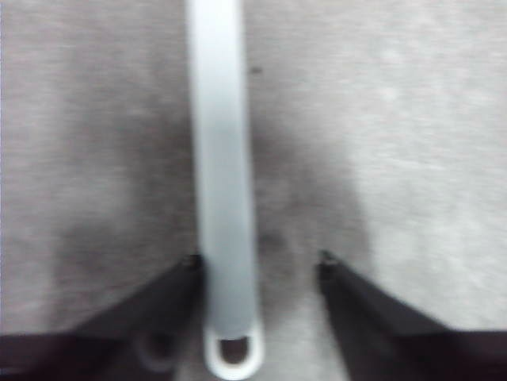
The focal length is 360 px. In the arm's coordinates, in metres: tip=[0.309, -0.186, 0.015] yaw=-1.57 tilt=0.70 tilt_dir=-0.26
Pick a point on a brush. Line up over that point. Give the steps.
Brush: pixel (223, 199)
Spot straight below the gripper: (255, 265)
Offset right in the image ≈ -0.016 m
Offset up in the image ≈ 0.020 m
Image right, in the arm's axes = (cos(yaw), sin(yaw)) = (cos(-1.57), sin(-1.57)) = (0.001, -1.000)
Image up, in the arm's axes = (-sin(yaw), cos(yaw)) = (1.000, 0.001)
Move = offset right × image right + offset up × image up = -0.016 × (0.001, -1.000) + 0.020 × (1.000, 0.001) = (0.020, 0.016) m
Target = tip + move = (0.309, -0.186) + (0.020, 0.016) = (0.329, -0.170) m
Distance to move = √(0.020² + 0.016²) = 0.026 m
Lined up already (within 0.02 m)? 0.026 ≥ 0.02, so no
